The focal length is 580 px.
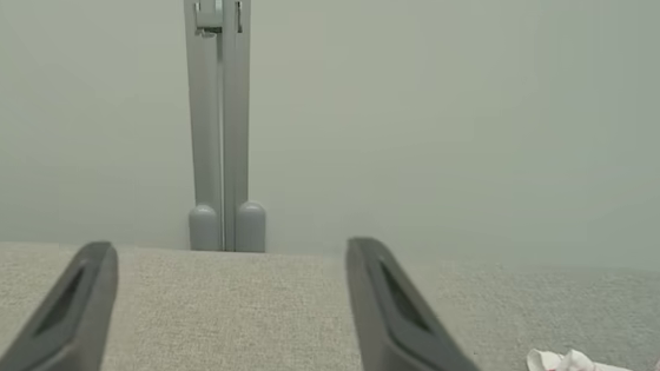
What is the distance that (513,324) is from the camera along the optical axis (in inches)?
14.78

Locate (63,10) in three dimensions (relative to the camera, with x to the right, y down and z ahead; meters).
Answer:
(-0.293, -0.197, 0.605)

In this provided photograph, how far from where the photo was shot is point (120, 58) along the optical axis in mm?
635

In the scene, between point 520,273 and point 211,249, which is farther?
point 211,249

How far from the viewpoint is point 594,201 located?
778 millimetres

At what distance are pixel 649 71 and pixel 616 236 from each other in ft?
0.69

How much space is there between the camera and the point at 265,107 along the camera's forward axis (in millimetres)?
687

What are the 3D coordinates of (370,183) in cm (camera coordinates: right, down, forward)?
(4.8, -0.3, 74.1)

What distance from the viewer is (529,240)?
0.80 metres

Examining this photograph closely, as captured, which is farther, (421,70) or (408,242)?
(408,242)

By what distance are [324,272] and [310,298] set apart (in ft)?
0.13

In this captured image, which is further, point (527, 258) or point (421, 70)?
point (527, 258)

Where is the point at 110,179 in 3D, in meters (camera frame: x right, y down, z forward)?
(-0.276, -0.009, 0.698)

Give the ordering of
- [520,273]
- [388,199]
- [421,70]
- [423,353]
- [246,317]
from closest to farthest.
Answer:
[423,353] → [246,317] → [520,273] → [421,70] → [388,199]

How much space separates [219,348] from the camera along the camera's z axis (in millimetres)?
320

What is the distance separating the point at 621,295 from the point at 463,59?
338 mm

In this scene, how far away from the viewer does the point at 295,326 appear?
1.131 ft

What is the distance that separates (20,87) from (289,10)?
326 mm

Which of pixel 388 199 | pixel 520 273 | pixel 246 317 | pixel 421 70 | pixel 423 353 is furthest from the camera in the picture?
pixel 388 199

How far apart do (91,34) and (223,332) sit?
0.44m

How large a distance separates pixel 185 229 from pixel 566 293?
1.543 feet

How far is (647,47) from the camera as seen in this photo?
0.70 meters

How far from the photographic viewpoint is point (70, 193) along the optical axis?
0.70 m
